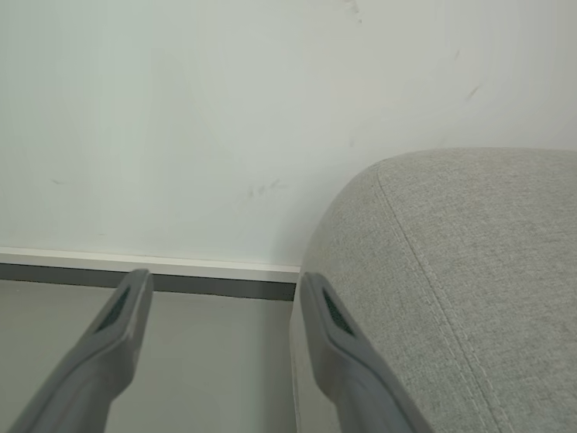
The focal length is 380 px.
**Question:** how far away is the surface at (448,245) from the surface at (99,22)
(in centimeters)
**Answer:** The distance is about 40.7 cm.

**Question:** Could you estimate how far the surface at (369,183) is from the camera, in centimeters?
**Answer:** It's 33.5 cm away.

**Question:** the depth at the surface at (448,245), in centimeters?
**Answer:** 24.1 cm or so.

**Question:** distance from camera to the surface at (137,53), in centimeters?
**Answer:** Estimated at 42.0 cm.

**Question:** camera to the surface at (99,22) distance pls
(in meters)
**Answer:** Somewhere near 0.399 m.

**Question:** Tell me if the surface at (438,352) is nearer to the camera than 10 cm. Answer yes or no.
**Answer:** No

